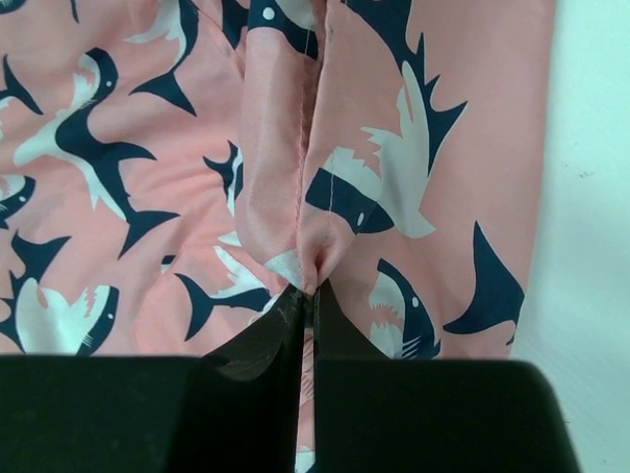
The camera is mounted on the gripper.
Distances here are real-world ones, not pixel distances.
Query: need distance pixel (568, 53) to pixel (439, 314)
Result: Approx. 15.3cm.
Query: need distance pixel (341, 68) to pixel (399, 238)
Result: Approx. 8.8cm.
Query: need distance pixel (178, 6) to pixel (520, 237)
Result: Approx. 23.1cm.
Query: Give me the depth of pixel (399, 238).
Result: Approx. 21.2cm.
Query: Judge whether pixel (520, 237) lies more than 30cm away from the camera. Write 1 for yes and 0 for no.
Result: 0
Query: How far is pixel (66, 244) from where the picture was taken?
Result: Approx. 32.2cm.
